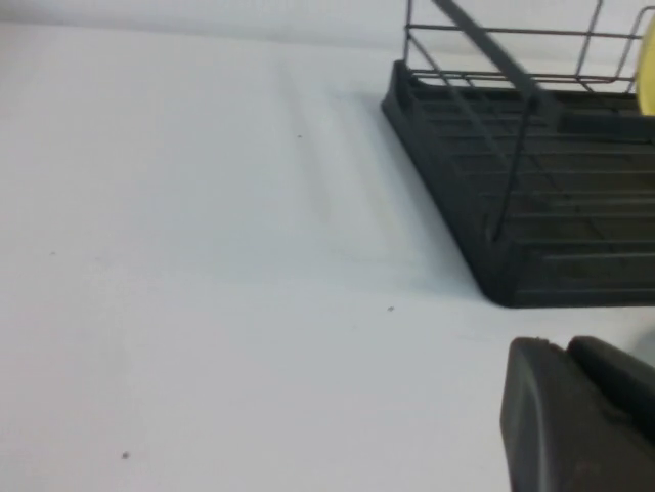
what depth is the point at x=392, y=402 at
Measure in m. 0.317 m from the camera.
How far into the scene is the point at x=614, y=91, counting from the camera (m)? It's roughly 0.673 m from the lens.
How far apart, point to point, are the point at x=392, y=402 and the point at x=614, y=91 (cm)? That's roughly 51.7 cm.
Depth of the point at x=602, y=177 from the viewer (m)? 0.503 m, roughly.
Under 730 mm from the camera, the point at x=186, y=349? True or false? true
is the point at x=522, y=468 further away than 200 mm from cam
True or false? false
